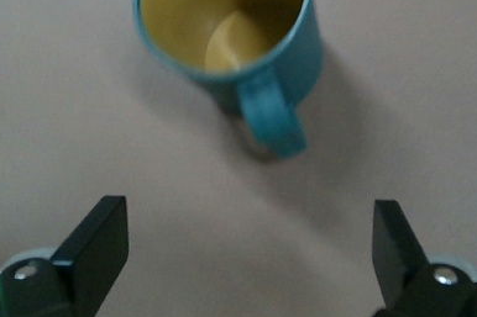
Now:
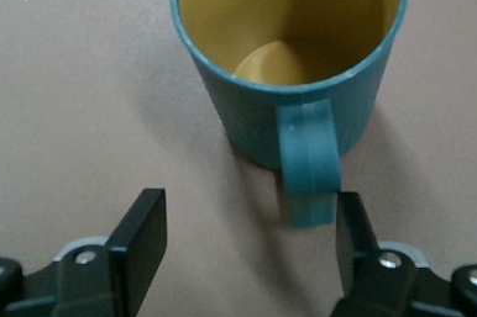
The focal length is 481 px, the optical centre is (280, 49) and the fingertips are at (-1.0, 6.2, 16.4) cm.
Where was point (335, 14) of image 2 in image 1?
out of view
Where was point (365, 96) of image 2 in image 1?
[308, 50]
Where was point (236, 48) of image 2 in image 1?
[203, 26]
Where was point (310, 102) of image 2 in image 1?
[257, 77]
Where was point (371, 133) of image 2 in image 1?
[329, 70]
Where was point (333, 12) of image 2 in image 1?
out of view
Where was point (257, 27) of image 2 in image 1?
[215, 8]
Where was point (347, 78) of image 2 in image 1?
[282, 49]
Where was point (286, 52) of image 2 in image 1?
[244, 19]
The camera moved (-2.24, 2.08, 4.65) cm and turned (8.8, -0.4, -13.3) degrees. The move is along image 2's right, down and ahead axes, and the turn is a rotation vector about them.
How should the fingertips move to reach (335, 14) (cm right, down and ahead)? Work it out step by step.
Same point in image 1: out of view, so can't triangulate
Estimated depth: about 23.0 cm
Right of the camera = (x - centre x) * depth / focal length = (335 - 280) * 23.0 / 481 = 2.6 cm
Down from the camera = (y - centre y) * depth / focal length = (14 - 49) * 23.0 / 481 = -1.7 cm
Offset = (right, down, depth) - fingertips = (2.6, -1.7, 23.0) - (-1.0, 6.2, 16.4) = (3.6, -7.9, 6.6) cm
Between the fingers? no
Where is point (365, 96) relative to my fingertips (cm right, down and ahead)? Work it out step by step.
Same point in image 1: (308, 50)
Lens distortion: small
With the camera's turn undone = (308, 50) rotated by (-8.8, 0.4, 13.3) degrees = (302, 131)
Parallax in x = 302 - 365 = -63 px
Pixels from centre = 302 - 280 = 22 px
Depth = (focal length * move right - pixels from centre * move ahead) / parallax = (481 * (-2.24) - 22 * 4.65) / (-63) = (-1077.44 - 102.3) / (-63) = -1179.74 / (-63) = 18.7 cm
Right of the camera = (x - centre x) * depth / focal length = (365 - 280) * 18.7 / 481 = 3.3 cm
Down from the camera = (y - centre y) * depth / focal length = (96 - 49) * 18.7 / 481 = 1.8 cm
Offset = (right, down, depth) - fingertips = (3.3, 1.8, 18.7) - (-1.0, 6.2, 16.4) = (4.3, -4.4, 2.3) cm
Between the fingers? no
